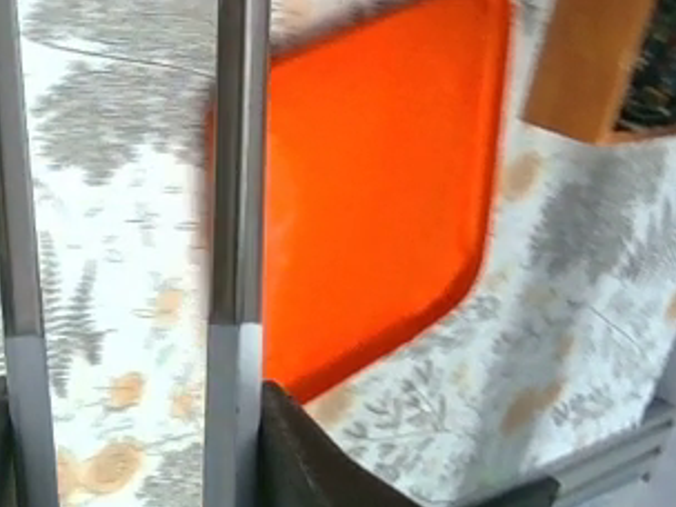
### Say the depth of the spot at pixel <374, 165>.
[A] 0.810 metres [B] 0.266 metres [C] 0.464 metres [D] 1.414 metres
C

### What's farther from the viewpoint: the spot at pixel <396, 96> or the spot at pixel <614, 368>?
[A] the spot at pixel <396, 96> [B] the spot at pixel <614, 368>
B

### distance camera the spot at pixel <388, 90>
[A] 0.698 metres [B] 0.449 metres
B

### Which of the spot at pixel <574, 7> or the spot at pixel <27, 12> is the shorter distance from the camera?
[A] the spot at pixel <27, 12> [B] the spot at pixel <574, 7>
A

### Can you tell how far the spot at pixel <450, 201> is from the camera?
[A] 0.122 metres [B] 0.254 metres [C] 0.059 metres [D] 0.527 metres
D

